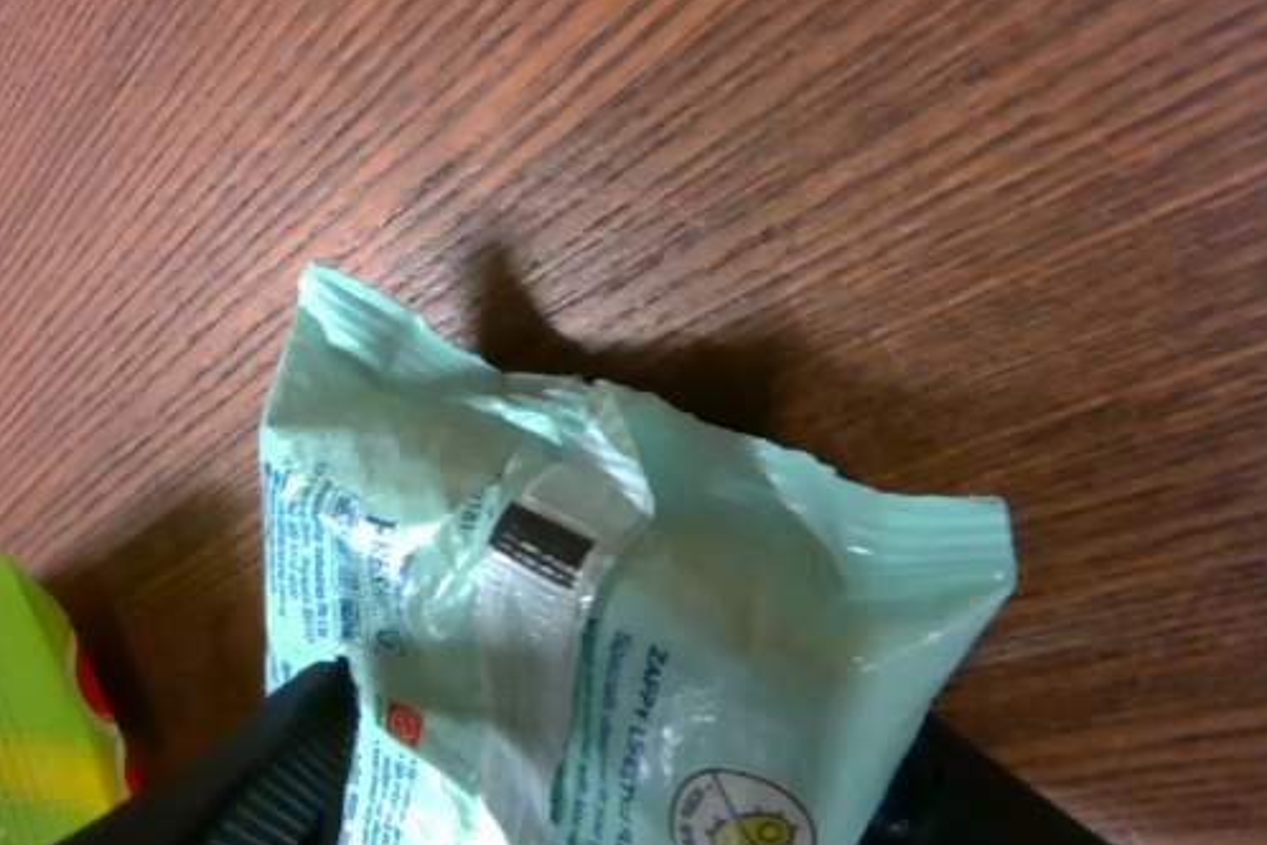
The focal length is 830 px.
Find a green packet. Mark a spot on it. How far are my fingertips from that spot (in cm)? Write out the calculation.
Where the fingertips would meet: at (593, 702), depth ≈ 9.5 cm
Green packet: at (650, 622), depth ≈ 7.1 cm
Forward = object depth - fingertip depth = 7.1 - 9.5 = -2.4 cm
Right of the fingertips ≈ 0.5 cm
Down from the fingertips ≈ -1.6 cm
Distance = √(forward² + right² + down²) = √((-2.4)² + 0.5² + (-1.6)²) = 2.9 cm
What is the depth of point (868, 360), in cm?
8.7
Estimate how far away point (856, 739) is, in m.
0.067
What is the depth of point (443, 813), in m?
0.083
